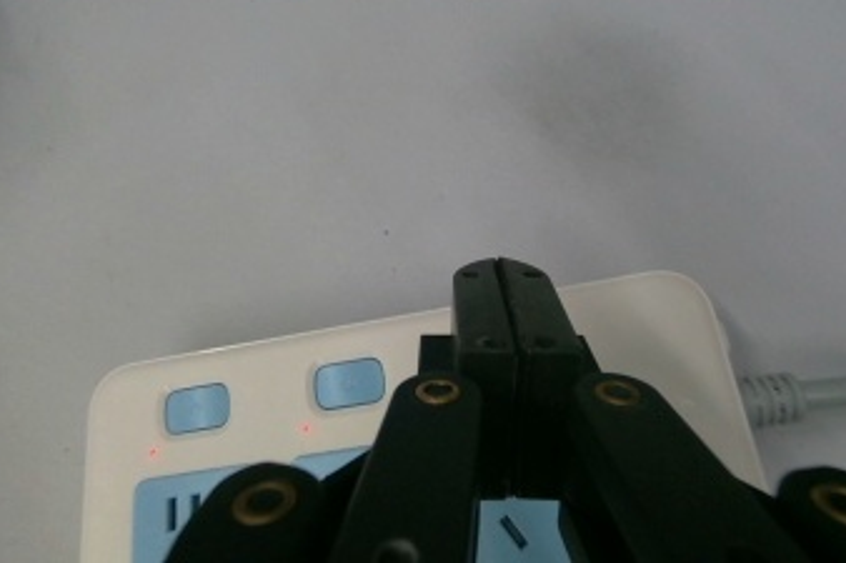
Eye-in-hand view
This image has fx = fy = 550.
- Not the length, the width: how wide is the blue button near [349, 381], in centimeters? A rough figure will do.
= 1
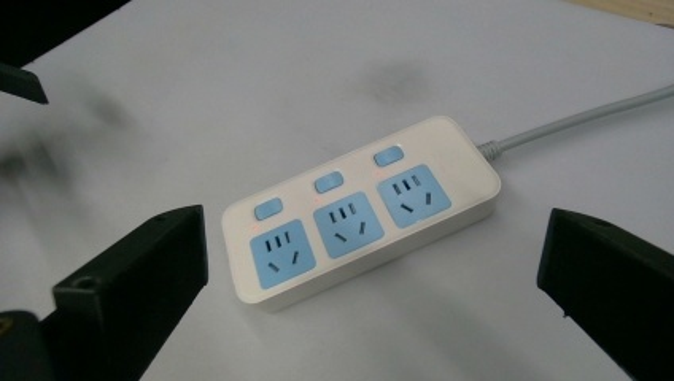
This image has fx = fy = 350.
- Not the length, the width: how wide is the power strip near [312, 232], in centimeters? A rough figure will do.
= 7
